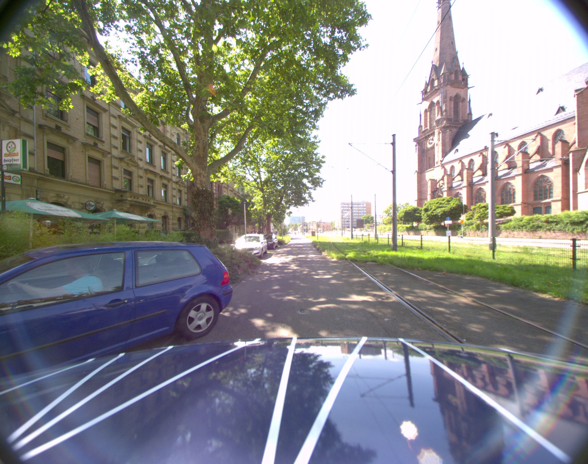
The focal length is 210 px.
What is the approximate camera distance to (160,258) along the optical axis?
2.94 metres

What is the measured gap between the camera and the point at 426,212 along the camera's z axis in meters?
44.3

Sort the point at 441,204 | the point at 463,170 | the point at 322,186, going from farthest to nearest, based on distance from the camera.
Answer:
1. the point at 463,170
2. the point at 441,204
3. the point at 322,186

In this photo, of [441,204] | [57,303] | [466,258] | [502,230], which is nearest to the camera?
[57,303]

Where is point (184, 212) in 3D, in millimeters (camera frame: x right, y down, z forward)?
(-15126, -2979, 28094)

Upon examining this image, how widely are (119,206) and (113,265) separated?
1977 cm

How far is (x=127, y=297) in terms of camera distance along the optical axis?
95.3 inches

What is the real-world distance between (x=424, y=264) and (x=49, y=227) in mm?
20813

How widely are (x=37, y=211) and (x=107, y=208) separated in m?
8.74

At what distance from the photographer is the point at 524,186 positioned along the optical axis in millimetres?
38876

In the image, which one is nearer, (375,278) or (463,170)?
(375,278)

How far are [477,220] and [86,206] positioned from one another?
5147cm

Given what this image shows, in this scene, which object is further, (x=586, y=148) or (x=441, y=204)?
(x=441, y=204)

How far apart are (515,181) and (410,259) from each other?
48052 millimetres

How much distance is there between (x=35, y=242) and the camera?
765 centimetres

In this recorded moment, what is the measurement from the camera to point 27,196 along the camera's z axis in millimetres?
11706

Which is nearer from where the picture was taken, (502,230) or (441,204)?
(502,230)

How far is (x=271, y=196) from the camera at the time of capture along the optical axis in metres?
22.0

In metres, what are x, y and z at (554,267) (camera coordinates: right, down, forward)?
(10.19, 1.31, 8.12)

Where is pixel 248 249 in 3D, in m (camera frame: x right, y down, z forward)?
(-2.66, 0.86, 11.85)

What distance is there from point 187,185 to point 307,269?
2675 cm

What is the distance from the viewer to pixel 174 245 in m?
16.1

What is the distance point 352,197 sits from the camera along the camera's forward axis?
32.7 meters
